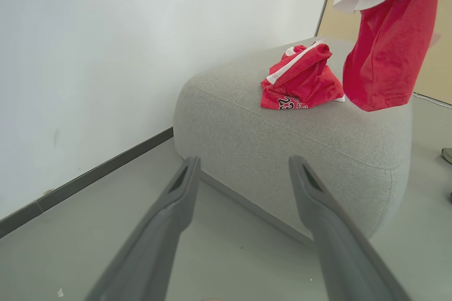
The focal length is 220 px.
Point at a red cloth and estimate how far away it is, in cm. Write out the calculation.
Pixel: (384, 61)
Endpoints: (360, 28), (427, 49)
Span in pixels = √((427 − 360)² + (49 − 28)²) = 70 px
Real span ≈ 9.1 cm
Distance = focal length × real span / span in pixels = 220 × 9.1 / 70 = 28.6 cm
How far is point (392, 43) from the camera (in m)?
0.29
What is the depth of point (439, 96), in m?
1.64
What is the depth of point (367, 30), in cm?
31.5
